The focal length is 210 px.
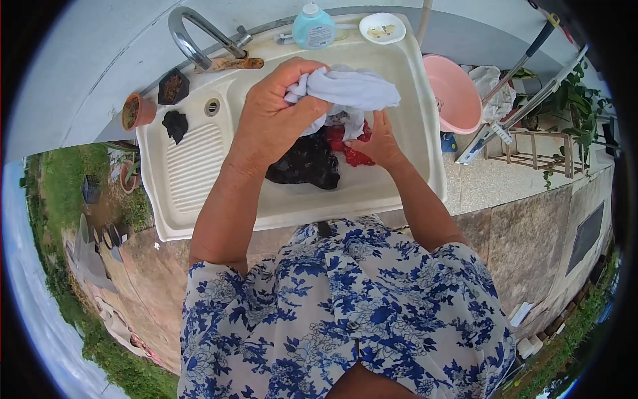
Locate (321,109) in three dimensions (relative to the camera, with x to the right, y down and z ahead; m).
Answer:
(0.006, -0.079, 0.158)

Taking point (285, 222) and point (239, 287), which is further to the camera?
point (285, 222)

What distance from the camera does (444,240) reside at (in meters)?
0.321

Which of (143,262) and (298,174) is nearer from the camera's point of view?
(298,174)

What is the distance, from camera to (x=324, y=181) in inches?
26.74

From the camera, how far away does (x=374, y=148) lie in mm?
390

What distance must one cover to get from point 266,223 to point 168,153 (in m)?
0.514

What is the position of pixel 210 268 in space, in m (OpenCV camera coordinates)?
(-0.137, 0.085, 0.235)

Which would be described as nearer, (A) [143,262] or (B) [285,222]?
(B) [285,222]

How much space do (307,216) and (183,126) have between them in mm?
559

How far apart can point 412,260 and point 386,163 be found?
0.196 metres

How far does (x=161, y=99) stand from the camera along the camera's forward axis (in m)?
0.457

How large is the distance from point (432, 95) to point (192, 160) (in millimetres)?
791

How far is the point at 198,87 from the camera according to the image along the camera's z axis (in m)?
0.509

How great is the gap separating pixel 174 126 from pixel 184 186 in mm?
240

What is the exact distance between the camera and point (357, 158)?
0.656 meters

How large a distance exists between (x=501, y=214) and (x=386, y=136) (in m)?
1.800

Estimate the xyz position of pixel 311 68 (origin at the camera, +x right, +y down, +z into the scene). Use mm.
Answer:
(-3, -116, 147)

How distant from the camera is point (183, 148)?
2.071 ft

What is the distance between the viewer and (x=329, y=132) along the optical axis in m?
0.651

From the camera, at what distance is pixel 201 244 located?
0.242 metres

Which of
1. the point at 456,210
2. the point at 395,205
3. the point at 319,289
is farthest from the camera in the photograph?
the point at 456,210

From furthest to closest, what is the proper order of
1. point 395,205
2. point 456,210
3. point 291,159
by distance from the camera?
point 456,210
point 291,159
point 395,205
